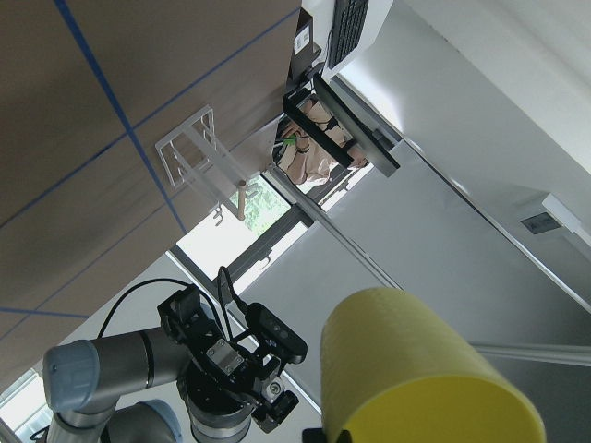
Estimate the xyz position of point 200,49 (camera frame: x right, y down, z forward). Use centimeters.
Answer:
(-14.9, -27.4, 67.2)

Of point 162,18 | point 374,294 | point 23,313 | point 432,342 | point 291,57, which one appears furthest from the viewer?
point 291,57

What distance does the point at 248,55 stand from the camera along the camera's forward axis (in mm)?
810

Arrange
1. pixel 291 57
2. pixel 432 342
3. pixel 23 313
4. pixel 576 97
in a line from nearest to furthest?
1. pixel 432 342
2. pixel 23 313
3. pixel 291 57
4. pixel 576 97

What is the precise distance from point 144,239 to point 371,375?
1115 mm

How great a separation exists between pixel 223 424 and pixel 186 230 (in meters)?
0.96

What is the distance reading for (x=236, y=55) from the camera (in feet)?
2.55

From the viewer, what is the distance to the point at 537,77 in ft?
6.63

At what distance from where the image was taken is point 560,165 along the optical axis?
227.0 centimetres

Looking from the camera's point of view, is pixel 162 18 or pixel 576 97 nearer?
pixel 162 18

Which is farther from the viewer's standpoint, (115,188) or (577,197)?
(577,197)

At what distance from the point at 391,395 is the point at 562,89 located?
88.31 inches

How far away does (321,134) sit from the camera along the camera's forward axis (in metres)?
1.34

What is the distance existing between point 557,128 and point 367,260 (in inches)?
52.91

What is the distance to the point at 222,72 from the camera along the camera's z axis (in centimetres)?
78.0

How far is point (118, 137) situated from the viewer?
686 millimetres

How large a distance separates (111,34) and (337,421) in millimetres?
519

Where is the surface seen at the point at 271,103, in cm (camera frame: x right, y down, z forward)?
(-6.2, -31.0, 110.6)

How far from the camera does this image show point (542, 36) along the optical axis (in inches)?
73.93

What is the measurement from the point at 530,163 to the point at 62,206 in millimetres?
2426

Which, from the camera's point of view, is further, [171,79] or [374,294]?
[171,79]

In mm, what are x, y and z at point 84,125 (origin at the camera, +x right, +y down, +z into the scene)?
(-296, -138, 601)

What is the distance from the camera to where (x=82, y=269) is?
999mm
